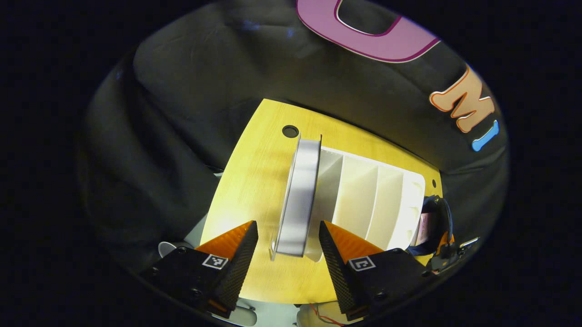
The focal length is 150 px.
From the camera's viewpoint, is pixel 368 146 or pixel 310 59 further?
pixel 368 146

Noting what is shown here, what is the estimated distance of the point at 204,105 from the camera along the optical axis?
0.366 meters

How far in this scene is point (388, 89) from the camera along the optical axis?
0.248 meters

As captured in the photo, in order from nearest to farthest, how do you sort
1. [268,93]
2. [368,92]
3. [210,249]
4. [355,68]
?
[210,249] → [355,68] → [368,92] → [268,93]

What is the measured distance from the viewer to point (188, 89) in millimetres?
272

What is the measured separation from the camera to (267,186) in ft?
1.198

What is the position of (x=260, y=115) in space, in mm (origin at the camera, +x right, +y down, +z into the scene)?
(-105, -197, 455)

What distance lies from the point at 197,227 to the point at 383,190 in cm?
104.1

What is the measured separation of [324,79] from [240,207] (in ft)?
1.378

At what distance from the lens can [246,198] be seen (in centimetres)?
34.2

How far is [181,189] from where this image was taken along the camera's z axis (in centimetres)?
54.7

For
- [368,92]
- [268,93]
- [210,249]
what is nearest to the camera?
[210,249]

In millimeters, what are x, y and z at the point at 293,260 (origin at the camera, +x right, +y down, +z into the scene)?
(5, 277, 305)

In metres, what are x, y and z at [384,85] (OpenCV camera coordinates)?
(0.220, -0.221, 0.240)

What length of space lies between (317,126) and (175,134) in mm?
538

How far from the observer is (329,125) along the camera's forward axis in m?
0.498

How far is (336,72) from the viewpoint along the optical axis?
259 mm

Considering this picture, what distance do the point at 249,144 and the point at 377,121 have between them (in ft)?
1.385

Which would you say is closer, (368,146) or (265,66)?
(265,66)

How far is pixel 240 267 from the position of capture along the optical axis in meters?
0.072

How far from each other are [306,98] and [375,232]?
1.519 feet

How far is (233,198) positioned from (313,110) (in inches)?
16.17

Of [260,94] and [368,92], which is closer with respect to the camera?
[368,92]
